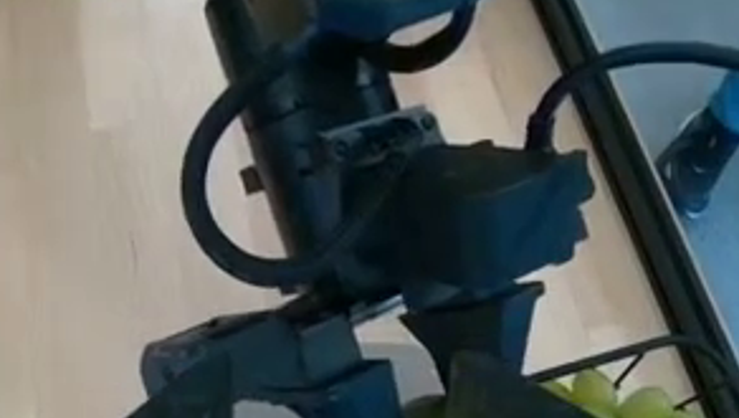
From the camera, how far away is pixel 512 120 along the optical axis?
0.598m

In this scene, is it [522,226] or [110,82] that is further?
[110,82]

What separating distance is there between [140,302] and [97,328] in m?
0.030

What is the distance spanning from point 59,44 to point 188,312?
22.9 centimetres

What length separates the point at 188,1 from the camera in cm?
60.6

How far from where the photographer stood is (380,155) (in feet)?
0.869

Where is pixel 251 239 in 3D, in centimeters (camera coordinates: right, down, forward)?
(-7.5, 1.9, 51.3)

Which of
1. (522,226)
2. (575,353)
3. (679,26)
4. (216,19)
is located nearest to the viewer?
(522,226)

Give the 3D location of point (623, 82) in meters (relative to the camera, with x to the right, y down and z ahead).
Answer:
(0.483, -0.242, 1.710)

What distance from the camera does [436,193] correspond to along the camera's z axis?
0.243 metres

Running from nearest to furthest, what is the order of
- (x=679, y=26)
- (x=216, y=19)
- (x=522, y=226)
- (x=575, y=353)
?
1. (x=522, y=226)
2. (x=216, y=19)
3. (x=575, y=353)
4. (x=679, y=26)

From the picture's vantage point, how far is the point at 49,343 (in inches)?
17.85

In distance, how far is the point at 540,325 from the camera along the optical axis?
519mm

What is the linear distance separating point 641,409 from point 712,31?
168.4 cm

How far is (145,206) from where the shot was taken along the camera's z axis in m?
0.512

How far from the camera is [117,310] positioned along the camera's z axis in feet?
1.551

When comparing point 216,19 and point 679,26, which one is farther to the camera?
point 679,26

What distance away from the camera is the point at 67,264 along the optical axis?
0.481 metres

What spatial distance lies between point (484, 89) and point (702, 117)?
3.540 feet

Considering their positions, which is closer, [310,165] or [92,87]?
[310,165]

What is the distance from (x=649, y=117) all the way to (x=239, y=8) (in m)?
1.507

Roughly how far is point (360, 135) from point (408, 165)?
1.9cm

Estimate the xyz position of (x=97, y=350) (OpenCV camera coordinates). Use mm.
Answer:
(-159, 82, 457)
